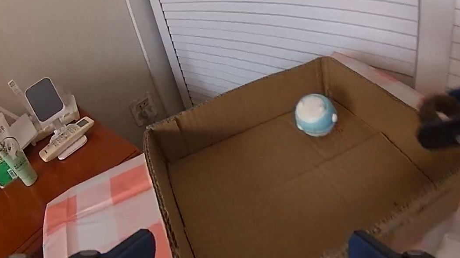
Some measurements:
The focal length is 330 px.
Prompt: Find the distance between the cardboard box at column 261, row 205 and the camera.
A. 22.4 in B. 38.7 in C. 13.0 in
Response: C

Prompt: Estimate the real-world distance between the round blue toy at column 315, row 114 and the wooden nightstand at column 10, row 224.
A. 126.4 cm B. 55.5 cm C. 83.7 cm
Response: B

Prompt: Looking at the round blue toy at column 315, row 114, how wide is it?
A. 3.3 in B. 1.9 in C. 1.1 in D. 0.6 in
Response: B

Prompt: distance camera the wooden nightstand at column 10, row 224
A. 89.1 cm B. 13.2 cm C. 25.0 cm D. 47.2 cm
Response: D

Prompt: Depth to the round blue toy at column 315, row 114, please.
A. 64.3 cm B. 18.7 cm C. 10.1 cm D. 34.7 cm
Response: D

